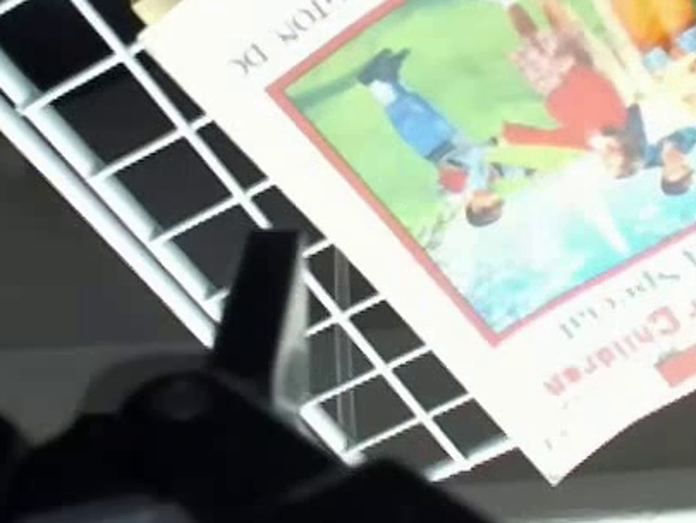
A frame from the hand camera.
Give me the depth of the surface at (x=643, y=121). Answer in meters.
The camera sees the surface at (x=643, y=121) at a depth of 0.303 m.
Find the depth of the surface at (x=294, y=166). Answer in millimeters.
The estimated depth of the surface at (x=294, y=166) from the camera is 297 mm.
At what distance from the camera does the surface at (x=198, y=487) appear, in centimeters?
From the lens, the surface at (x=198, y=487) is about 10.6 cm away.
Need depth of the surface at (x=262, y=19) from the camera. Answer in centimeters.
The surface at (x=262, y=19) appears at a camera distance of 27.0 cm.
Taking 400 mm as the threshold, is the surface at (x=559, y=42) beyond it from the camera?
Nope
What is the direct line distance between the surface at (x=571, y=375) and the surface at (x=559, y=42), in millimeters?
The distance of the surface at (x=571, y=375) from the surface at (x=559, y=42) is about 109 mm.
